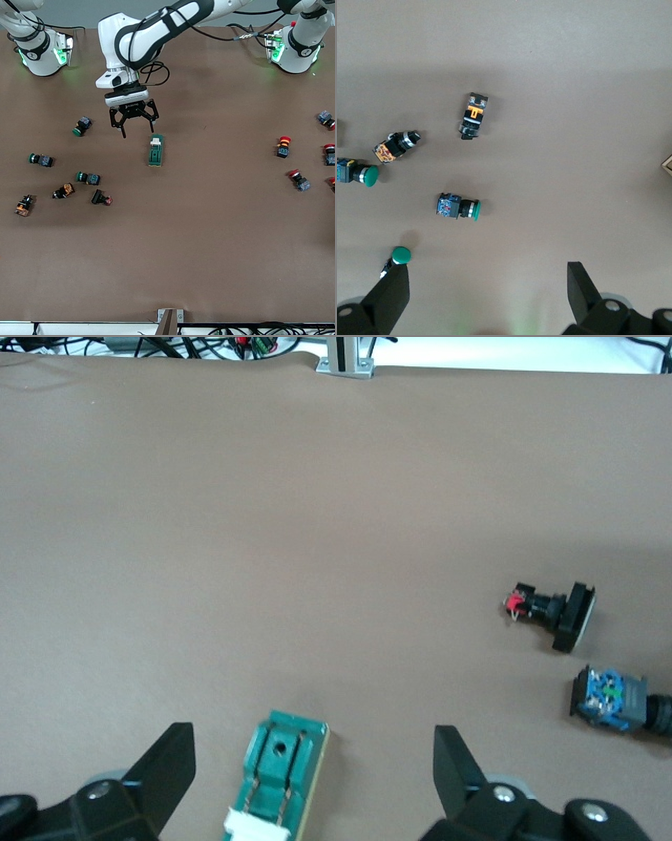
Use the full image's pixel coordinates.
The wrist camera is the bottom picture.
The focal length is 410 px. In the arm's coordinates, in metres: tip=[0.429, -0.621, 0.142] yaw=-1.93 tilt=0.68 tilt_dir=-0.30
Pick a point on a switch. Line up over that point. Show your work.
Switch: pixel (281, 773)
Spot straight below the gripper: (339, 797)
Error right in the image ≈ -0.032 m
Error up in the image ≈ 0.009 m
Image right, in the arm's axes = (cos(yaw), sin(yaw)) = (cos(-1.93), sin(-1.93)) = (-0.352, -0.936)
Image up, in the arm's axes = (-sin(yaw), cos(yaw)) = (0.936, -0.352)
Move = error right × image right + error up × image up = -0.032 × (-0.352, -0.936) + 0.009 × (0.936, -0.352) = (0.020, 0.027) m
Target = tip + move = (0.429, -0.621) + (0.020, 0.027) = (0.449, -0.594) m
Distance to move = √(0.020² + 0.027²) = 0.034 m
Already lined up (within 0.02 m)? 0.034 ≥ 0.02, so no
